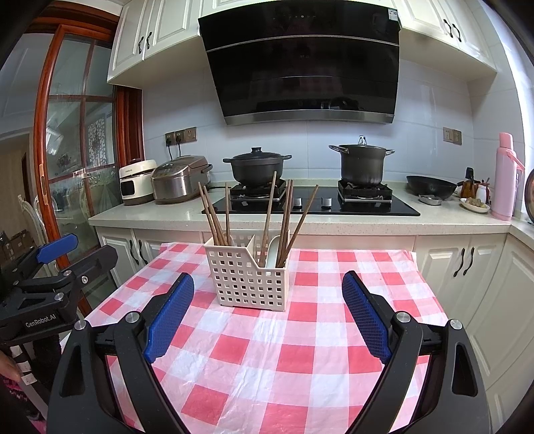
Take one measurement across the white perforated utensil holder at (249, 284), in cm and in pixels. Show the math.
True size ~ 15.9 cm
Opposite edges: (246, 230), (246, 306)
Apparent size = 306 - 230 = 76 px
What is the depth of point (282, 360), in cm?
27.5
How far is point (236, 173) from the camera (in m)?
0.853
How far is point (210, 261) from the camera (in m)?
0.370
